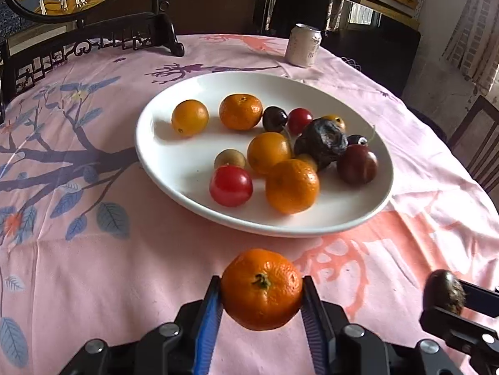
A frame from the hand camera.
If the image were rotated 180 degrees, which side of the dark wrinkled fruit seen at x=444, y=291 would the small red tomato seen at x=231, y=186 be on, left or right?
right
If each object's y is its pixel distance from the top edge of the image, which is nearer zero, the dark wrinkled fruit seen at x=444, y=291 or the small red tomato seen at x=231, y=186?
the small red tomato
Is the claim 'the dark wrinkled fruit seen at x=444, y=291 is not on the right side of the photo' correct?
no
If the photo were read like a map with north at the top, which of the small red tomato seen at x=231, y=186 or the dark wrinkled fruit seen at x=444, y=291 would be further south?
the dark wrinkled fruit
